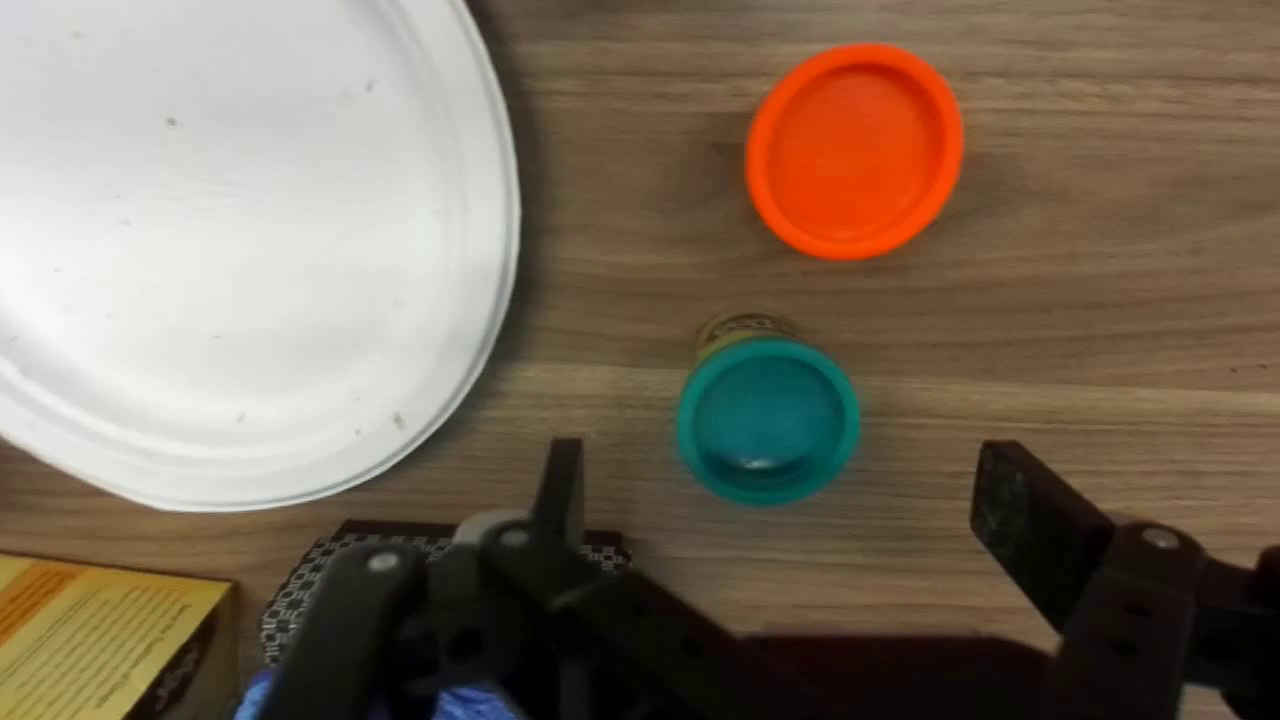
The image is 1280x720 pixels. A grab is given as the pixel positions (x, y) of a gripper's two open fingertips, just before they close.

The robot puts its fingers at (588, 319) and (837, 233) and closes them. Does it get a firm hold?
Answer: No

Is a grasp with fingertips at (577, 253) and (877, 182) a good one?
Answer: No

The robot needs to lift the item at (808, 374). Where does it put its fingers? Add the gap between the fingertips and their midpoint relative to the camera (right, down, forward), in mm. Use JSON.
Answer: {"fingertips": [[645, 417], [868, 354]], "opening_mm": 73, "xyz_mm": [35, 7, 232]}

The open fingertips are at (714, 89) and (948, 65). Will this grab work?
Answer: Yes

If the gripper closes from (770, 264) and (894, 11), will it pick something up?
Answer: Yes

